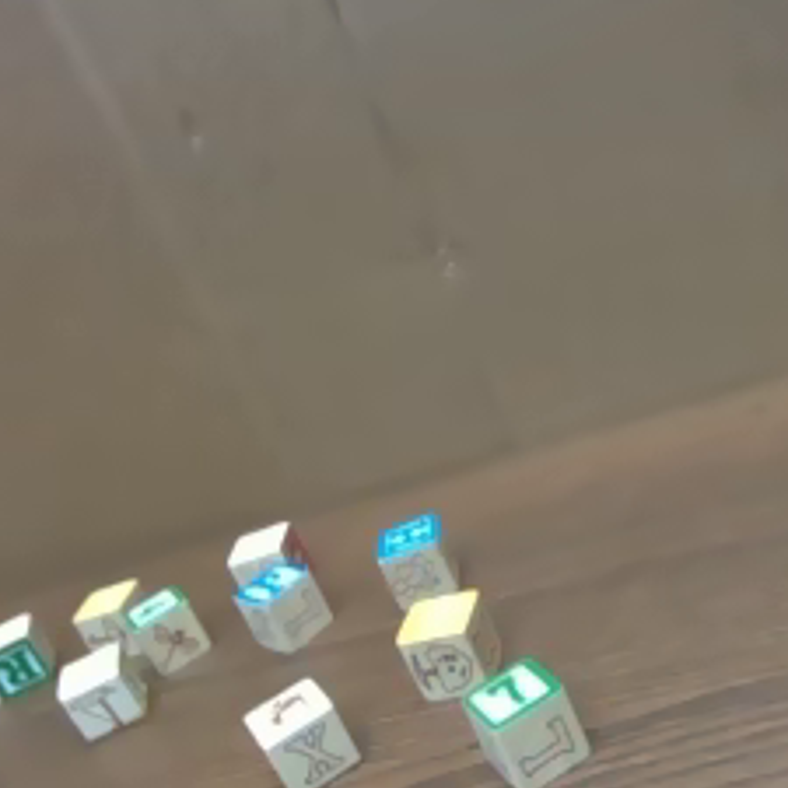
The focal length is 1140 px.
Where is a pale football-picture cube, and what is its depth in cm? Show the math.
Location: (299, 730)
Edge pixels: (277, 697), (330, 780)
Size in the image = sqrt((330 - 277)^2 + (780 - 697)^2) = 98 px
Physical size: about 3.8 cm
Distance from the camera = focal length * physical size / size in the image = 1140 * 3.8 / 98 = 44.2 cm
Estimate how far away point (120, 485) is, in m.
0.72
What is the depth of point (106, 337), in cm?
66.6
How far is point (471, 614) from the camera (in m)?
0.45
